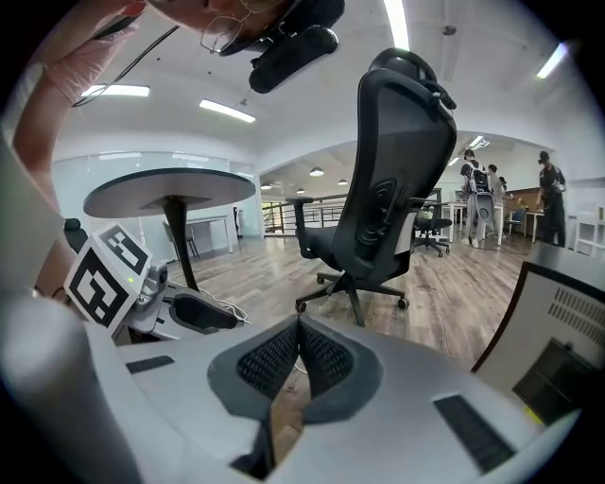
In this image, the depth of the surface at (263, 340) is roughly 7 centimeters.
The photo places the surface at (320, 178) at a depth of 442 centimeters.
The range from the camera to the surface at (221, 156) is 301 centimeters.
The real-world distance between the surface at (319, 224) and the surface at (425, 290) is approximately 261 centimeters.
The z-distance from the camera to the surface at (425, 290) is 80 centimeters.
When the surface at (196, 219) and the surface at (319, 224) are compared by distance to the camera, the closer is the surface at (196, 219).
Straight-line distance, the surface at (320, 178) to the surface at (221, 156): 303 centimeters.
